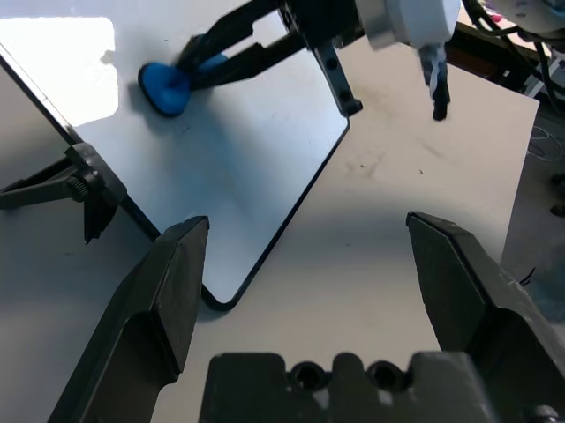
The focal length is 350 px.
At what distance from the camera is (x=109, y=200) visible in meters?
0.077

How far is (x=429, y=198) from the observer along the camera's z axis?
0.502ft

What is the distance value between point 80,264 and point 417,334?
10.0 centimetres

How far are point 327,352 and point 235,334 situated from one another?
0.084ft

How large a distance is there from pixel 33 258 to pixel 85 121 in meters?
0.047

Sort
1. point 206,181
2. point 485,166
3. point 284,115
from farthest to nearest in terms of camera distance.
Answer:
point 485,166 > point 284,115 > point 206,181

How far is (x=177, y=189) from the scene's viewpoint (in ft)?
0.297

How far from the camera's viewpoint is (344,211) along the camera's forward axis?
0.445 feet

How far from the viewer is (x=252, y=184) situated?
114 mm

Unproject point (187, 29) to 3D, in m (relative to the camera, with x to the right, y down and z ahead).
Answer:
(-0.029, -0.056, 0.105)

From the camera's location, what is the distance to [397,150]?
0.573ft

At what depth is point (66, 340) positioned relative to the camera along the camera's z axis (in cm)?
8.4

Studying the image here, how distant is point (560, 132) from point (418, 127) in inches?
50.40

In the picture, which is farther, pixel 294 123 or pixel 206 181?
pixel 294 123

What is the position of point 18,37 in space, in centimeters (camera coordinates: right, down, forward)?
(-5.2, -3.5, 6.9)

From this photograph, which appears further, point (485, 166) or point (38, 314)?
point (485, 166)

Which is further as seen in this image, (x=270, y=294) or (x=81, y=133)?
(x=270, y=294)

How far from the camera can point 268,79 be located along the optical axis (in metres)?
0.132

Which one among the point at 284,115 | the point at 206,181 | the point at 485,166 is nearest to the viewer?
the point at 206,181

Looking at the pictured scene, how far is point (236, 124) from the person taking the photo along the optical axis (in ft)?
0.371

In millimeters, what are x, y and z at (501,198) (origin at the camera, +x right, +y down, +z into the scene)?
(105, -7, 166)

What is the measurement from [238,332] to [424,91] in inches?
8.33

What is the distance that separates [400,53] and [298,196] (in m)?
0.212
